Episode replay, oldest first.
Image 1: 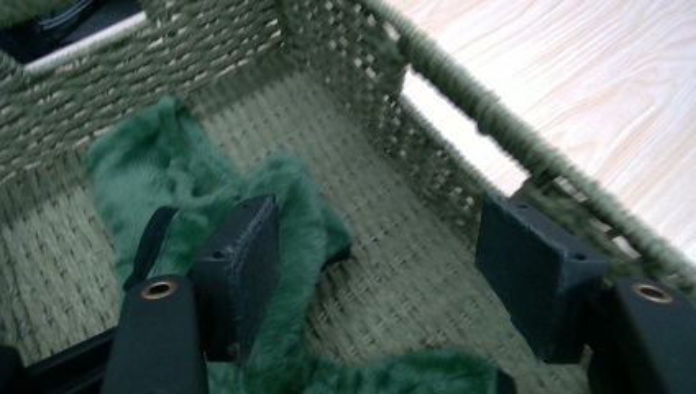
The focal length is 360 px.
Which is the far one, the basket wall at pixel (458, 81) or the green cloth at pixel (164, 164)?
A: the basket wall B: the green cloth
B

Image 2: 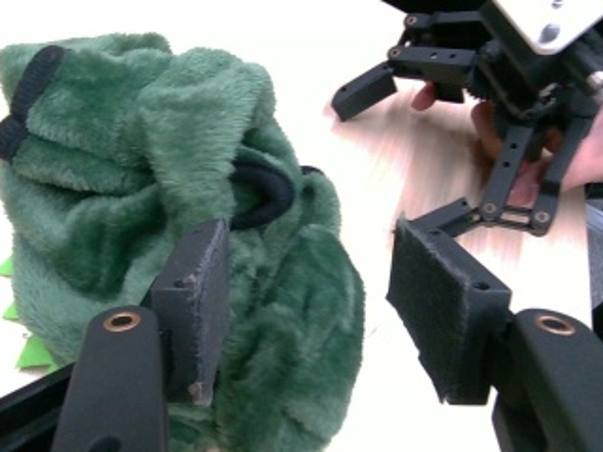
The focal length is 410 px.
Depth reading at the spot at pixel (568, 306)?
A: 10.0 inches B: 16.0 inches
A

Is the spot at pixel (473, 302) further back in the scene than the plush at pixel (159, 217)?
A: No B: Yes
A

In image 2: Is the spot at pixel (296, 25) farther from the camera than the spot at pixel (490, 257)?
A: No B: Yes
B

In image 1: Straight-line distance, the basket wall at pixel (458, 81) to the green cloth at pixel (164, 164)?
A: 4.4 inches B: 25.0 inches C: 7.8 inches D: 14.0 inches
C

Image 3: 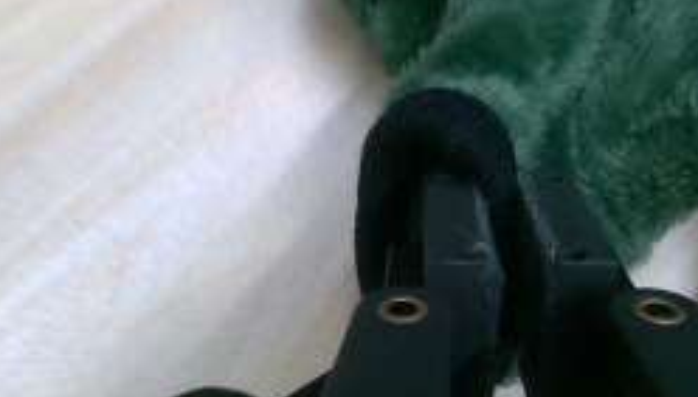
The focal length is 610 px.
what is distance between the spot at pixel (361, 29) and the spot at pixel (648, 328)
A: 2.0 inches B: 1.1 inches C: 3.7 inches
C

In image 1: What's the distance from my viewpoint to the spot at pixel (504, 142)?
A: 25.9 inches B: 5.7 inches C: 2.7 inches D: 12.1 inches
B

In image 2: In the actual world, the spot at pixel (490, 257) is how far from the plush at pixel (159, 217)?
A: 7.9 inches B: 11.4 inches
A

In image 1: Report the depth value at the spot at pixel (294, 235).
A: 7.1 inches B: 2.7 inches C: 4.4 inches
A

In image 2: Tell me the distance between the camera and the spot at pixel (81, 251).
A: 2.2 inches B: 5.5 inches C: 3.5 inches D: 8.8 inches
B

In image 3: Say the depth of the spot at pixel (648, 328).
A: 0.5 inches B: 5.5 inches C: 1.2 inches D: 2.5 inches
D

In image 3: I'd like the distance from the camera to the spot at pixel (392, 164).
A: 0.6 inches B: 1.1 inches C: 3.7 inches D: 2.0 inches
C

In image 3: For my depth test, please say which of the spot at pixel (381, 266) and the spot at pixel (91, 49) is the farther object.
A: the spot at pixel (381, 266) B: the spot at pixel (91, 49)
B

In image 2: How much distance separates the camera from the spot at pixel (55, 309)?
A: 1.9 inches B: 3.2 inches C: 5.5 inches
C

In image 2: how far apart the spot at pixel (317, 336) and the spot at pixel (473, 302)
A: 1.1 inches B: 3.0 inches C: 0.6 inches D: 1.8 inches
B

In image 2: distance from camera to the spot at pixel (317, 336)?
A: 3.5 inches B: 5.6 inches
B

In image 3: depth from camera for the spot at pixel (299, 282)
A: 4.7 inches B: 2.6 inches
A

